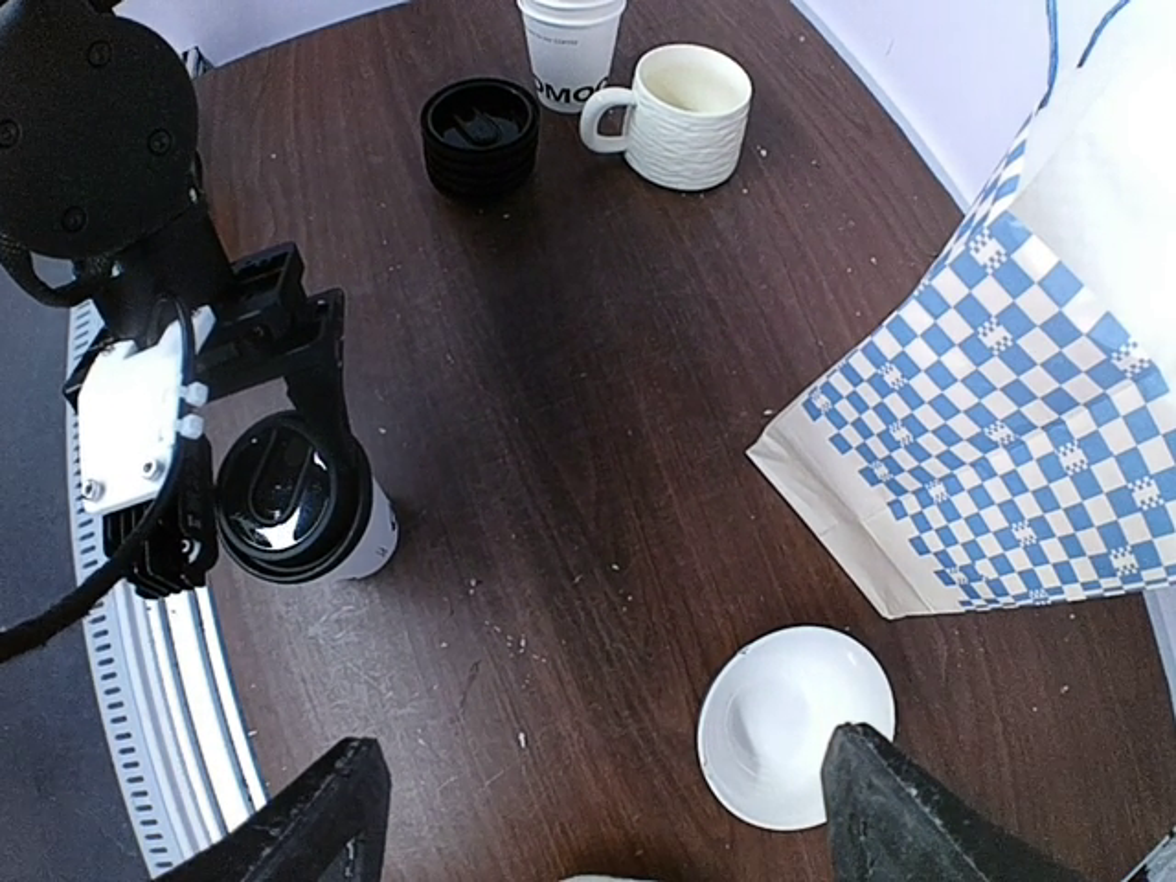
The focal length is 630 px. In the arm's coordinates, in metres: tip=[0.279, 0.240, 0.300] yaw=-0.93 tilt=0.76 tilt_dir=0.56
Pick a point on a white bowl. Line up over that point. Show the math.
White bowl: pixel (802, 680)
Spot straight below the gripper: (576, 685)
Offset right in the picture ≈ 0.137 m
Offset up in the picture ≈ -0.004 m
Picture right, in the arm's axes = (cos(yaw), sin(yaw)) = (cos(-0.93), sin(-0.93)) = (0.598, -0.802)
Picture up, in the arm's axes = (-sin(yaw), cos(yaw)) = (0.802, 0.598)
Move = offset right · picture right + offset up · picture up = 0.137 · (0.598, -0.802) + (-0.004) · (0.802, 0.598) = (0.079, -0.112) m
Target = tip + move = (0.279, 0.240) + (0.079, -0.112) = (0.358, 0.128) m
Length of the move = √(0.079² + (-0.112)²) = 0.137 m
Already lined up (within 0.02 m)? 0.137 ≥ 0.02, so no
